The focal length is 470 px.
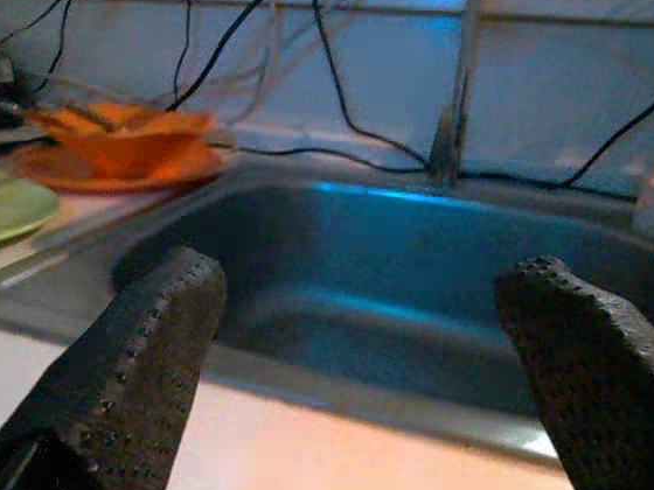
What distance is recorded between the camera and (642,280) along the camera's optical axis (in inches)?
17.15

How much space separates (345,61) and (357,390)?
470 millimetres

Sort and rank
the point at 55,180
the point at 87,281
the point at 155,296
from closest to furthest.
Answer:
the point at 155,296, the point at 87,281, the point at 55,180

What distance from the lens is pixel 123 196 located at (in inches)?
18.04

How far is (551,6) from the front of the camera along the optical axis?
0.494 metres

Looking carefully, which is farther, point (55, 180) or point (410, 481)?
point (55, 180)

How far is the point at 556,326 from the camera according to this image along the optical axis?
3.25 inches

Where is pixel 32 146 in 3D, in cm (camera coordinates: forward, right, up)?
(56.7, -35.9, 12.0)

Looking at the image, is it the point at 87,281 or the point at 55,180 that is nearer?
the point at 87,281

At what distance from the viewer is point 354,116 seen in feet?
1.992

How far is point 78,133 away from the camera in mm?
458

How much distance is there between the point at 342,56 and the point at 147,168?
272 mm

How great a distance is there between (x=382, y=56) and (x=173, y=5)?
0.945ft

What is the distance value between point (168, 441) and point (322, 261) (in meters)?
0.505

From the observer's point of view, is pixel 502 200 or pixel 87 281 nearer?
pixel 87 281

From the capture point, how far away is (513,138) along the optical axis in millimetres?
575

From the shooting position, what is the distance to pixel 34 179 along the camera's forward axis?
0.465 meters

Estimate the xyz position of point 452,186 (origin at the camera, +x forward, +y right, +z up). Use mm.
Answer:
(560, 149, 71)

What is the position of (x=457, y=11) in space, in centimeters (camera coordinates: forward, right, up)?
(52.5, 14.8, 26.8)

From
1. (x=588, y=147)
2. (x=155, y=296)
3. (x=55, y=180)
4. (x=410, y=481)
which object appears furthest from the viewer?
(x=588, y=147)

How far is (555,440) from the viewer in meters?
0.084

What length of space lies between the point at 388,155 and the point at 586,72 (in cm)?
24.4

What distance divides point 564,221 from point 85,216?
0.464 m
